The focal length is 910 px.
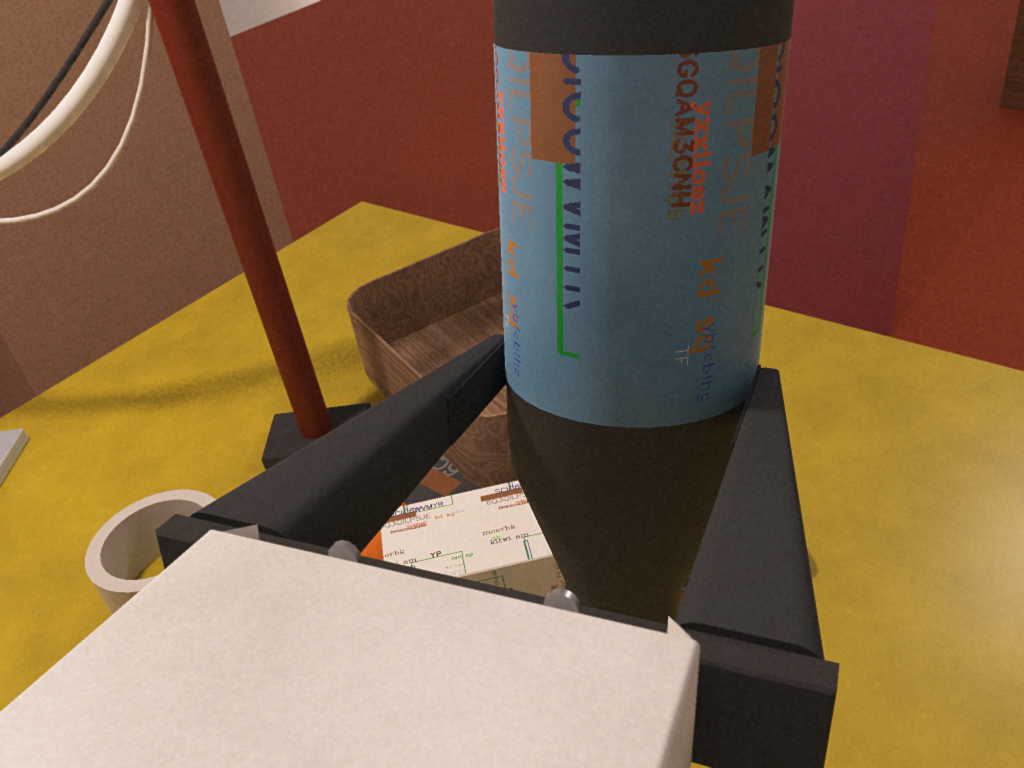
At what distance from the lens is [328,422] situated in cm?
76.1

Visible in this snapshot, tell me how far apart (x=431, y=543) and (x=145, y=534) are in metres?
0.27

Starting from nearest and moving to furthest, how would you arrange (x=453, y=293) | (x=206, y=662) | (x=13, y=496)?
(x=206, y=662), (x=13, y=496), (x=453, y=293)

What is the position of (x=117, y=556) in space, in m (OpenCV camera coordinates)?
(-0.284, 0.124, 0.658)

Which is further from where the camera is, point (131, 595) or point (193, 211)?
point (193, 211)

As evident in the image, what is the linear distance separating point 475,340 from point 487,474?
204 millimetres

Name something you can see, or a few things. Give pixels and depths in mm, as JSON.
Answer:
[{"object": "bottle", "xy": [633, 270], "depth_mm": 179}]

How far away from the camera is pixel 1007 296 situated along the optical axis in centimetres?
232.5

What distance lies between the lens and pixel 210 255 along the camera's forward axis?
154.9cm

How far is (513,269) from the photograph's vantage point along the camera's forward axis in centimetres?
19.7

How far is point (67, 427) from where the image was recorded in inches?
33.25

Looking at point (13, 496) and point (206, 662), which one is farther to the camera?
point (13, 496)

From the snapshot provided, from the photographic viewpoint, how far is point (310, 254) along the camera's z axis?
1.06 metres

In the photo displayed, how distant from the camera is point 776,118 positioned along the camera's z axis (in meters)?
0.18

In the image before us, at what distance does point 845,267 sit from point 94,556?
73.49 inches

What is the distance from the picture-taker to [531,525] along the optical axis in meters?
0.53

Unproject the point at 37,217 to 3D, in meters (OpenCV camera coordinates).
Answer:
(-0.335, -0.118, 0.644)

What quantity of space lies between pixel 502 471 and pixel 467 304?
0.27 m
